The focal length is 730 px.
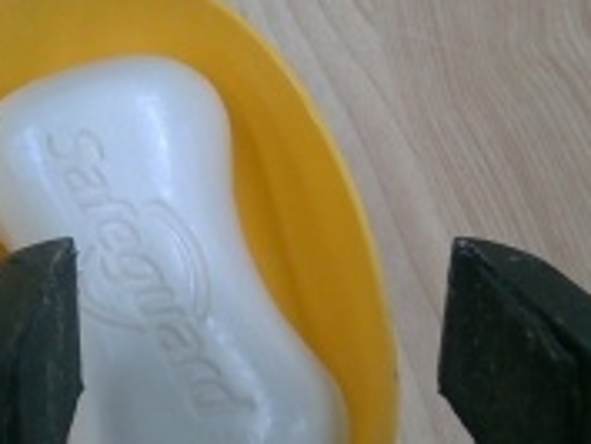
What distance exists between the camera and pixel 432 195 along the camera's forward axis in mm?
195

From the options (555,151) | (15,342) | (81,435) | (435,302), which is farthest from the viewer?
(555,151)

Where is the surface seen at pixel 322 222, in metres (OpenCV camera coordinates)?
(0.004, 0.000, 0.134)

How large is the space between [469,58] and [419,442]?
0.107m

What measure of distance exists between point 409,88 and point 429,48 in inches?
0.57

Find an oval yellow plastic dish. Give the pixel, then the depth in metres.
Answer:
(328, 215), 0.133 metres

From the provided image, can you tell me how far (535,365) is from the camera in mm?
81

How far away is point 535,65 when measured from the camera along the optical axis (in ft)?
0.703

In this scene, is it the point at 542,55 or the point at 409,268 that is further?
the point at 542,55

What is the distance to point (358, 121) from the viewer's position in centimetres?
19.9

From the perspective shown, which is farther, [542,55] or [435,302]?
[542,55]

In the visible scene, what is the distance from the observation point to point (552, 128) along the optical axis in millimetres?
208

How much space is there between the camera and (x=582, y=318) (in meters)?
0.081

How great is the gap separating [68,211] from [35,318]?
4.7 centimetres

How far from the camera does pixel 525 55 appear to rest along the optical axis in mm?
215

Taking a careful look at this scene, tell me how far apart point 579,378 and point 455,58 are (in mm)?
150

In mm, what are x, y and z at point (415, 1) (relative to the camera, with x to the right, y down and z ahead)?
(33, -63, 216)

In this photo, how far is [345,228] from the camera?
13.1 centimetres
